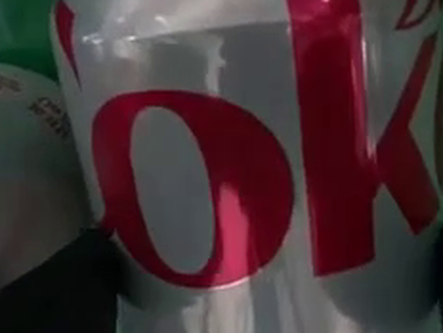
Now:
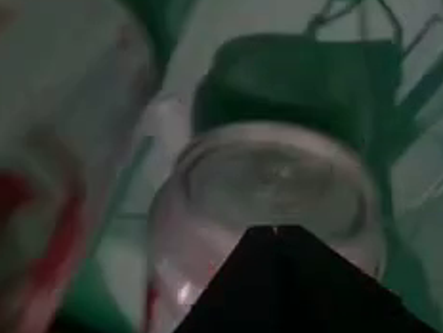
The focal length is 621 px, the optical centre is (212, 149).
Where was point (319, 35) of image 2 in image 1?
moved
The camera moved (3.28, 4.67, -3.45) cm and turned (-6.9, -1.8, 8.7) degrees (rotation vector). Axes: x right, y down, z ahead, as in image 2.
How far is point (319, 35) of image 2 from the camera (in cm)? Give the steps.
Same point in image 1: it moved, so can't triangulate
Depth ~ 19.1 cm
